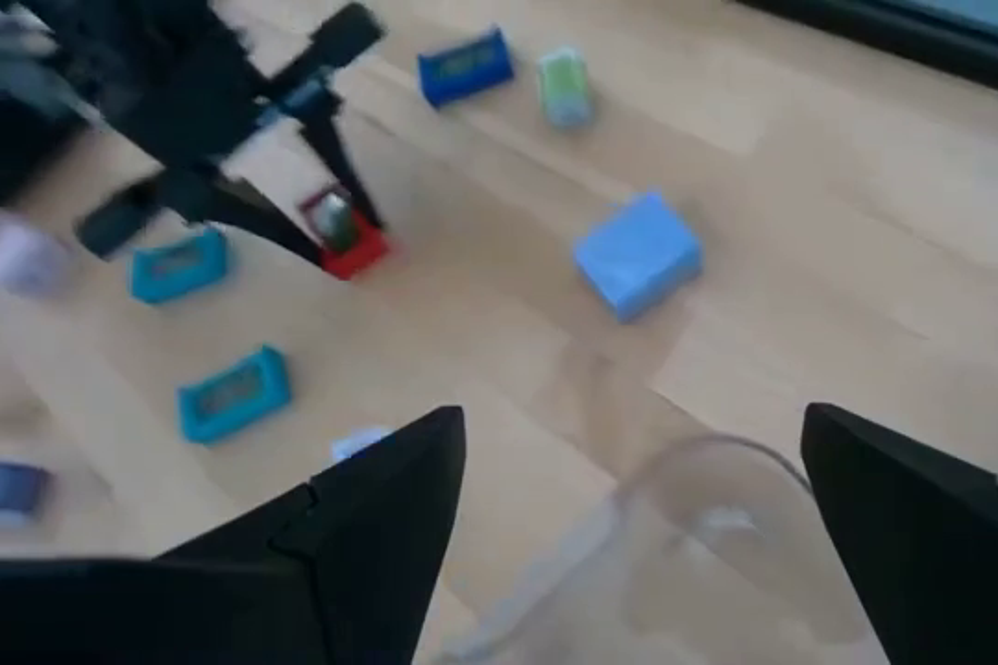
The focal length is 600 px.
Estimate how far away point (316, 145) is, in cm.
31.0
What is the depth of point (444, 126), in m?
0.405
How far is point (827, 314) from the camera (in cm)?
30.1
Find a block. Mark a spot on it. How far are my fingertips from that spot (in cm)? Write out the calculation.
Where the fingertips would meet: at (643, 431), depth ~ 10.9 cm
Block: at (638, 257), depth ~ 30.7 cm
Ahead = object depth - fingertip depth = 30.7 - 10.9 = 19.8 cm
Right of the fingertips ~ 1.7 cm
Down from the fingertips ~ -5.5 cm
Straight-line distance = sqrt(ahead**2 + right**2 + down**2) = sqrt(19.8**2 + 1.7**2 + (-5.5)**2) = 20.6 cm
